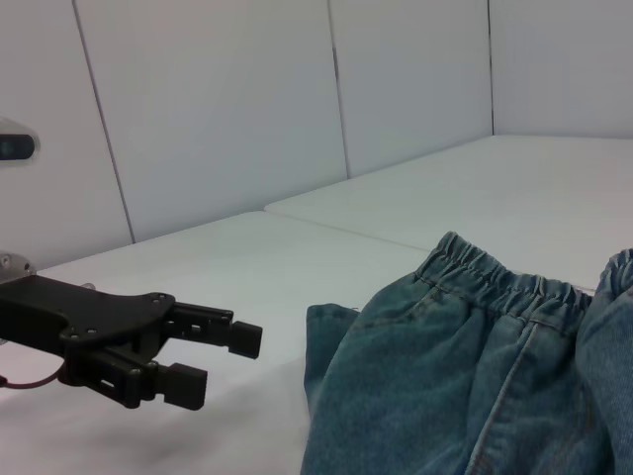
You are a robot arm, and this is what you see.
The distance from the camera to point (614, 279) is 32.8 cm.
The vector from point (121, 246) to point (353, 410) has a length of 60.3 cm.
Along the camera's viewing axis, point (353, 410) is 33.9 cm out.
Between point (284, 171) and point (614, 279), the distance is 70.4 cm.
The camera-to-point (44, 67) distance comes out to 75.7 cm.
